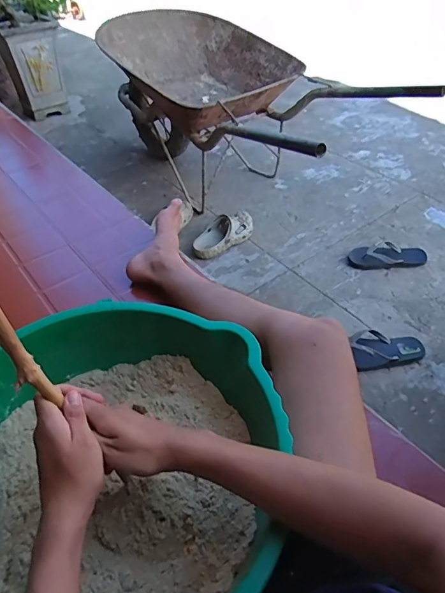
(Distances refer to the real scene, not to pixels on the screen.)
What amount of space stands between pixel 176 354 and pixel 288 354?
18.2cm

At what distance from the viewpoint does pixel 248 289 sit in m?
1.398

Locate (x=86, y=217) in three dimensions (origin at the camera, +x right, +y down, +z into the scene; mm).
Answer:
(-394, -230, 1226)

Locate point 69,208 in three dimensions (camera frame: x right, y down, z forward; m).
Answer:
(-0.457, -0.262, 1.265)

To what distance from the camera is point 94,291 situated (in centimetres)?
97.4

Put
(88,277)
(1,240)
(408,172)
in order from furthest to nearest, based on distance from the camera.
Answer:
(408,172), (1,240), (88,277)

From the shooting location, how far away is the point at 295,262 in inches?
57.81

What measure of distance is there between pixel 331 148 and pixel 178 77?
810 millimetres

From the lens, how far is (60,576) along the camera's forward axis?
14.70 inches

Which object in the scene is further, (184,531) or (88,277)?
(88,277)

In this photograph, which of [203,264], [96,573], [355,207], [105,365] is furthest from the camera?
[355,207]

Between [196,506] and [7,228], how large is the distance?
3.195 ft

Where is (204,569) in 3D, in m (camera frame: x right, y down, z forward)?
(-0.021, 0.315, 0.488)

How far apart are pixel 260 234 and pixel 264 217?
124 millimetres

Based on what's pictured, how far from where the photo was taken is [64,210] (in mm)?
1263

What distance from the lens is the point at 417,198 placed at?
1.718 m

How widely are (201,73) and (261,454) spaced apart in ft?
5.833

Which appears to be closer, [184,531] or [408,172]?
[184,531]

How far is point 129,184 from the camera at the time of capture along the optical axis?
6.155ft

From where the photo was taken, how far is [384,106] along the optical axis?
7.578 feet

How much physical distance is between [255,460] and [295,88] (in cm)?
249.1

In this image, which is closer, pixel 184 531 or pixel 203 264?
pixel 184 531

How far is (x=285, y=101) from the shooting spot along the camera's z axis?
2.476 meters
